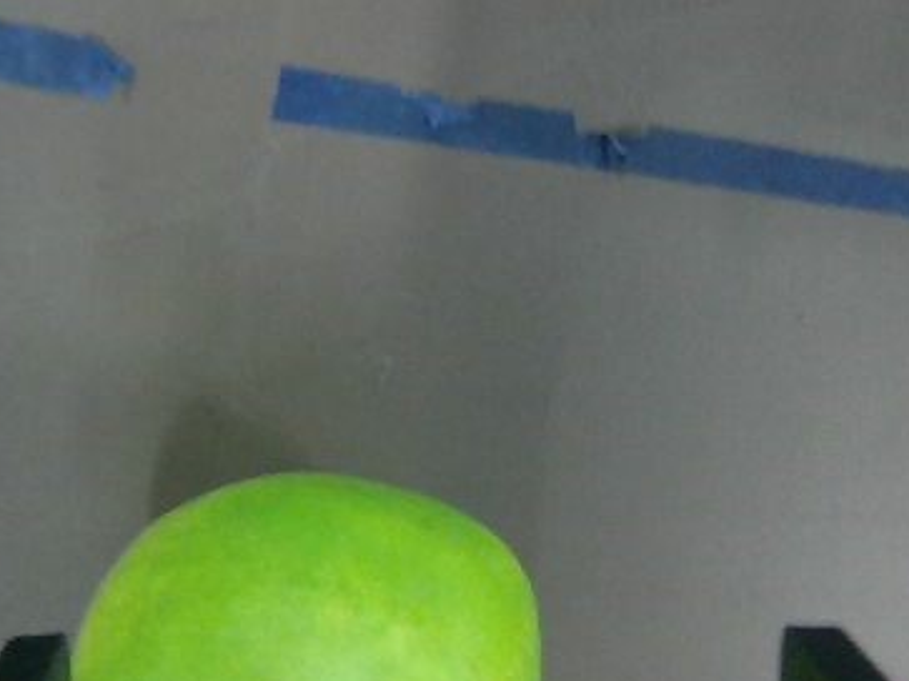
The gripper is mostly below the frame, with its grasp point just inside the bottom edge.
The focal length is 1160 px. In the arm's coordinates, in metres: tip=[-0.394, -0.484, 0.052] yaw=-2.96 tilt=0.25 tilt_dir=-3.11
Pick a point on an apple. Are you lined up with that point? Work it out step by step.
Apple: pixel (306, 662)
Where the gripper would land: (402, 632)
Offset right in the picture ~ -0.014 m
Offset up in the picture ~ -0.003 m
Picture right, in the arm's axes = (cos(yaw), sin(yaw)) = (cos(-2.96), sin(-2.96)) = (-0.984, -0.181)
Picture up, in the arm's axes = (-sin(yaw), cos(yaw)) = (0.181, -0.984)
Move = offset right * picture right + offset up * picture up = -0.014 * (-0.984, -0.181) + (-0.003) * (0.181, -0.984) = (0.013, 0.005) m
Goal = tip + move = (-0.394, -0.484) + (0.013, 0.005) = (-0.381, -0.479) m
Distance to move = sqrt(0.013**2 + 0.005**2) = 0.014 m
Lined up (within 0.02 m)? 0.014 < 0.02, so yes
